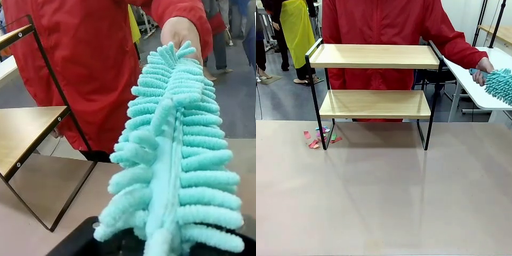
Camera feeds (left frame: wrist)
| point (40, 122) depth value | 49.2 centimeters. |
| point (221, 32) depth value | 225.6 centimeters. |
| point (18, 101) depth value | 329.8 centimeters. |
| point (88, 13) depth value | 56.6 centimeters. |
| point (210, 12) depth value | 211.8 centimeters. |
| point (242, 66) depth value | 254.6 centimeters. |
